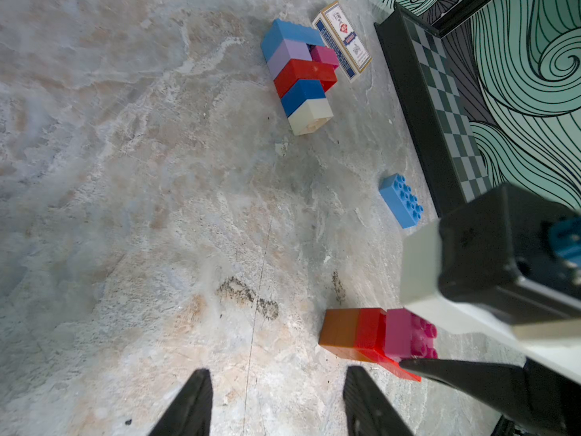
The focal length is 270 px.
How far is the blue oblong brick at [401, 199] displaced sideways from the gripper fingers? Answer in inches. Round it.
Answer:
Should be 6 inches right.
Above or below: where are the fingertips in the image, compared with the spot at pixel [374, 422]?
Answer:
In the image, the fingertips are above the spot at pixel [374, 422].
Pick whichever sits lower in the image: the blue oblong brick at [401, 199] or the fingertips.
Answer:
In the image, the fingertips appear lower than the blue oblong brick at [401, 199].
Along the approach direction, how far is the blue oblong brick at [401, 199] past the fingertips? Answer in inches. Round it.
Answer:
10 inches.
